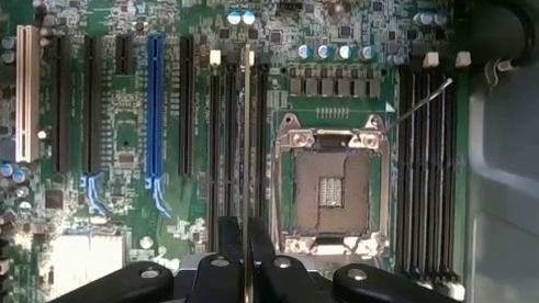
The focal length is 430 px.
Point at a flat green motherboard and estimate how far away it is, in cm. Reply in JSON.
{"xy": [122, 137], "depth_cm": 28.5}
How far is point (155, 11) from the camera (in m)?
0.28
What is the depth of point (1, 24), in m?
0.28
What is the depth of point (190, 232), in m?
0.28
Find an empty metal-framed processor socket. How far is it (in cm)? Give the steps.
Location: (327, 186)
Endpoints: (272, 183), (389, 185)
Apparent size = sqrt((389 - 272)^2 + (185 - 183)^2) = 117 px
Actual size: about 7.8 cm
Distance = focal length * actual size / apparent size = 430 * 7.8 / 117 = 28.7 cm
